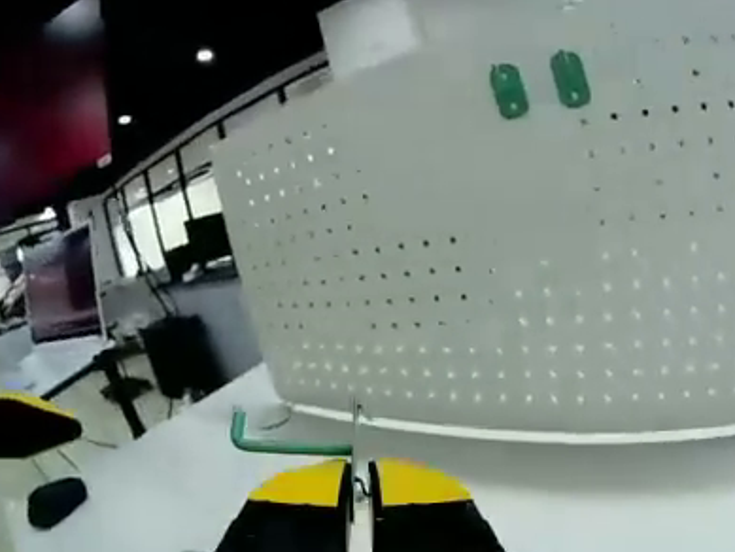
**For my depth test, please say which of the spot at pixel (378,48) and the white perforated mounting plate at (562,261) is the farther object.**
the spot at pixel (378,48)

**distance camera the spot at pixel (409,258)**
14.4 in

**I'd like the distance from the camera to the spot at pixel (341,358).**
17.6 in

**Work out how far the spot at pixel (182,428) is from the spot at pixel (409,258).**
16.8 in

